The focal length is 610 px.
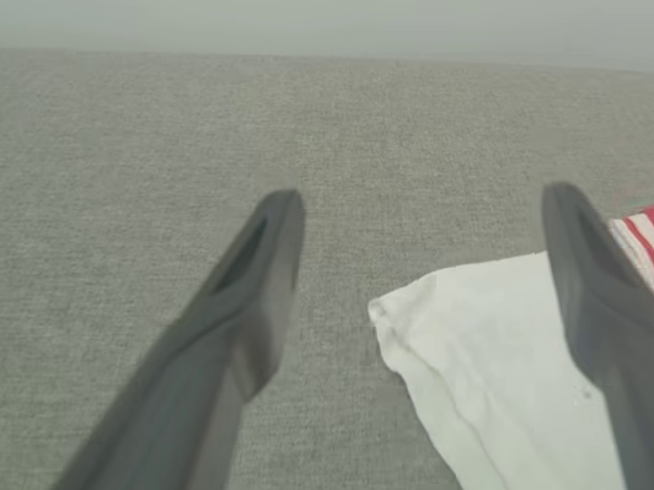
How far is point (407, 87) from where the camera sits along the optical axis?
377 millimetres

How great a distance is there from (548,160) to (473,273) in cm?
9.9

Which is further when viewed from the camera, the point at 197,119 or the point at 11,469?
the point at 197,119

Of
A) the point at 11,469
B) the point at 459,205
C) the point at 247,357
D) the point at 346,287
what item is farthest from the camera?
the point at 459,205

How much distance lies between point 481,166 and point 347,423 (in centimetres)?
15.3

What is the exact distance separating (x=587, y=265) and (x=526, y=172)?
0.229 meters

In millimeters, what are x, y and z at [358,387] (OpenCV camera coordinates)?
(11, 48, 214)

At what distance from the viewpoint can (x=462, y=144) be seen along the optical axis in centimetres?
31.6

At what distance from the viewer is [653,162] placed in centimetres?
30.0

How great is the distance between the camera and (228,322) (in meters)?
0.080

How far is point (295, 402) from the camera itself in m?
0.212

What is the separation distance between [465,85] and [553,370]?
0.741 ft

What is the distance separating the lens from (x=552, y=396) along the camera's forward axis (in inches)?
8.08

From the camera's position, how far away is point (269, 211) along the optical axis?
3.85 inches

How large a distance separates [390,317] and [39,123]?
0.224m

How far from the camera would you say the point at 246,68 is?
1.338ft

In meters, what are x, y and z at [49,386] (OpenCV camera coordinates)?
(-0.089, 0.045, 0.223)

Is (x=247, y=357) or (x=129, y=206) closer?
(x=247, y=357)

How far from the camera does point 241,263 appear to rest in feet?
0.298

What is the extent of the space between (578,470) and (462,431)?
0.038 m

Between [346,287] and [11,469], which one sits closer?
[11,469]

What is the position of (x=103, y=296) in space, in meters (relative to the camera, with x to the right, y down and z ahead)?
(-0.082, 0.018, 0.248)

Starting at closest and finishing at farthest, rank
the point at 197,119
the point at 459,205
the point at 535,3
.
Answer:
the point at 459,205 → the point at 197,119 → the point at 535,3
